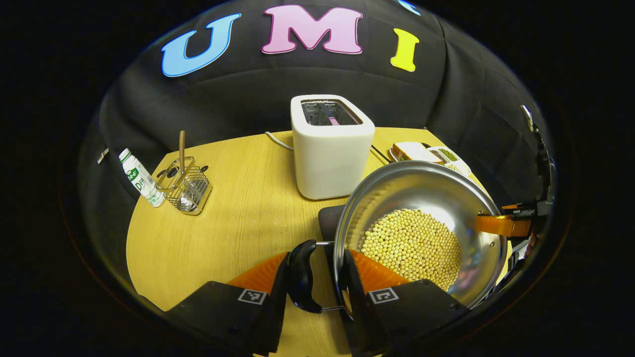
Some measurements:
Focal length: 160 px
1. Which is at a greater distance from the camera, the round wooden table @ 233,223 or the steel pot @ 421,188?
the round wooden table
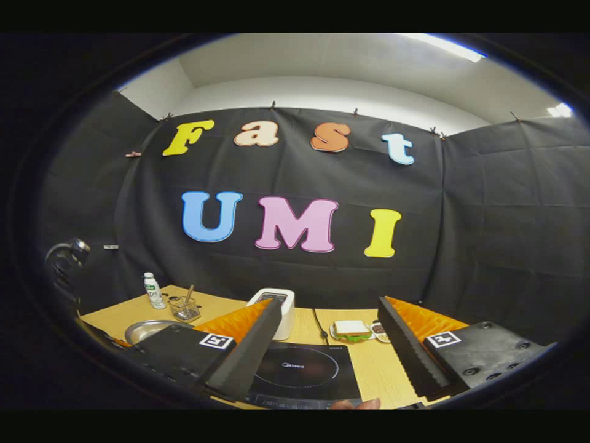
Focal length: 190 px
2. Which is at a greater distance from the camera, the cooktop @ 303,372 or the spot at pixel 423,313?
the cooktop @ 303,372
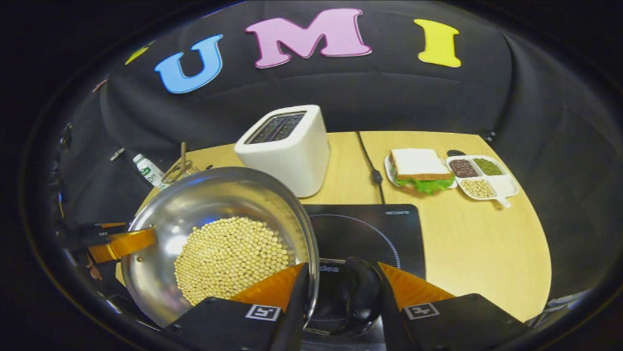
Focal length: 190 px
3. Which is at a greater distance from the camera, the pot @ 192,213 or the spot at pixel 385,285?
the pot @ 192,213
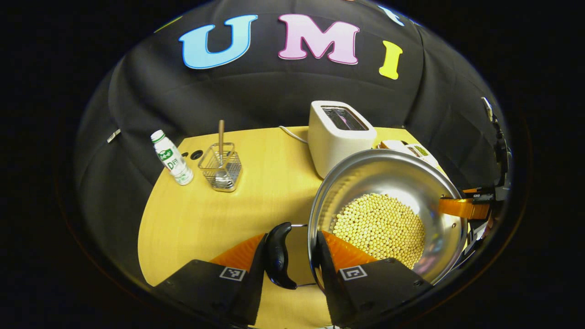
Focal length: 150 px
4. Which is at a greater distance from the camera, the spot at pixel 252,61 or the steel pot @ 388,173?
the spot at pixel 252,61
